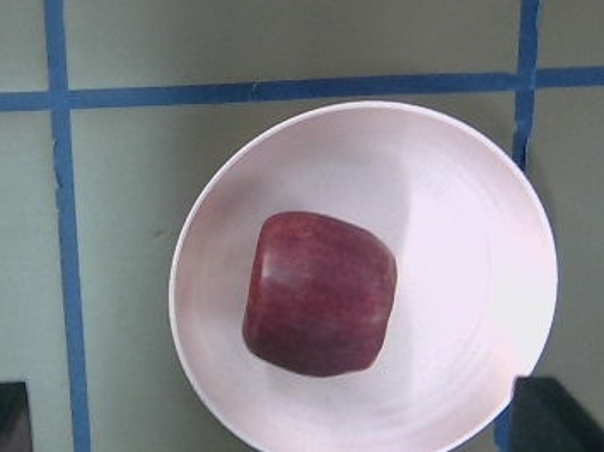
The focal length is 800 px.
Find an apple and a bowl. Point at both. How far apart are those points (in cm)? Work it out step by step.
Apple: at (323, 278), depth ≈ 35.6 cm
Bowl: at (403, 171), depth ≈ 41.3 cm
Offset across the image ≈ 7.1 cm
Depth offset = 41.3 − 35.6 = 5.7 cm
Total distance = √(offset across the image² + depth offset²) = √(7.1² + 5.7²) = 9.1 cm
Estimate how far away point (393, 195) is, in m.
0.419
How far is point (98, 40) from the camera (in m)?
0.406
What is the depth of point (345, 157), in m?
0.411
